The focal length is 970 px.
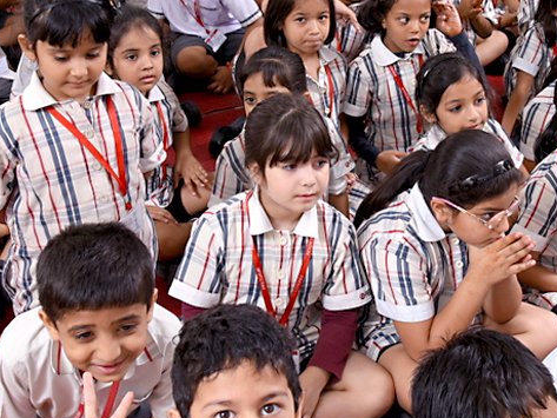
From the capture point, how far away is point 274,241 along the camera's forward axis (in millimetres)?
1836

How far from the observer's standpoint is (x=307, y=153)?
1787mm

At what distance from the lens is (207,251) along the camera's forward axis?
1828mm

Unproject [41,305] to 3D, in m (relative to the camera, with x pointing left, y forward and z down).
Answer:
(0.36, 1.50, 0.15)

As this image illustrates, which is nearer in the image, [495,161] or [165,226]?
[495,161]

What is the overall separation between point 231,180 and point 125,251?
0.89 meters

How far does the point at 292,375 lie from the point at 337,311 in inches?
24.3

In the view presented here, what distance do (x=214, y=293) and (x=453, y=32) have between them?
4.64 ft

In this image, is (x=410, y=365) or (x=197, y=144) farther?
(x=197, y=144)

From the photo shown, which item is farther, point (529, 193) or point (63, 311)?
point (529, 193)

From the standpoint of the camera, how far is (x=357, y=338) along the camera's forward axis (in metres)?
2.04

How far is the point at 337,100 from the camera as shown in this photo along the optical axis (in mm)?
2714

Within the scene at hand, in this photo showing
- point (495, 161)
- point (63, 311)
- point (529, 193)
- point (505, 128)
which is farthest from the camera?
point (505, 128)

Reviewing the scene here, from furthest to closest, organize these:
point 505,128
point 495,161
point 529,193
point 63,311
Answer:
point 505,128 → point 529,193 → point 495,161 → point 63,311

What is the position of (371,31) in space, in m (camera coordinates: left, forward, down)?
(-0.27, 2.80, -0.51)

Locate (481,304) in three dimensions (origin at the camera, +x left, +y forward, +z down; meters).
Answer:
(-0.36, 1.75, 0.17)

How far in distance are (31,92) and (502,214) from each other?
96 cm

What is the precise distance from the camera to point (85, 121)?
6.59 ft

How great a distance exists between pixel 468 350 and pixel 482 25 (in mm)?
2550

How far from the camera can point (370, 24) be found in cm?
277

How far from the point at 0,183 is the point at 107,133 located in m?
0.24

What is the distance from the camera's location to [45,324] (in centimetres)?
151

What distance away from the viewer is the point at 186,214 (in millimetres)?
2729
